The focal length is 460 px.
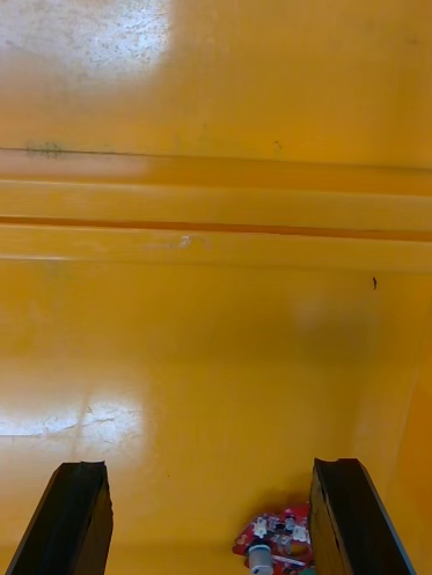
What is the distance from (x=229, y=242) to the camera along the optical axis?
0.608 feet

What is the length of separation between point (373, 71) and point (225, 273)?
5.17 inches

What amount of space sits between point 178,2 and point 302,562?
371mm

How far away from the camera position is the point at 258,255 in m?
0.19

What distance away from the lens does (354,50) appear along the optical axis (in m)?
0.22

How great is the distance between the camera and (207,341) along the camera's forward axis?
0.27m

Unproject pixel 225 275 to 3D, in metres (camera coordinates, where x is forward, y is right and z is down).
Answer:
(0.259, 0.005, -0.007)

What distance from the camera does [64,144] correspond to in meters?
0.23

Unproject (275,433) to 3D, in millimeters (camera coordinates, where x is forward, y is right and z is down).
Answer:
(303, 39, 95)

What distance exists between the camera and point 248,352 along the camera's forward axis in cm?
27.9

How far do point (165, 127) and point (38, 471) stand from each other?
0.755ft

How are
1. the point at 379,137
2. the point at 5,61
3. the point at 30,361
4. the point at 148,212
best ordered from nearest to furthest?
the point at 148,212 < the point at 5,61 < the point at 379,137 < the point at 30,361

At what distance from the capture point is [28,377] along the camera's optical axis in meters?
0.27

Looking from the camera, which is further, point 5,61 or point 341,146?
point 341,146

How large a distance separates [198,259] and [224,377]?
0.384 feet

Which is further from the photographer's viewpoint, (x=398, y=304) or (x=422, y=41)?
(x=398, y=304)

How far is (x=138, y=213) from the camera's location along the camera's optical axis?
6.98 inches

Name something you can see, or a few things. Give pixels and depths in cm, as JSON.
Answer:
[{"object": "circuit board", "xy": [277, 543], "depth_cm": 32.7}]
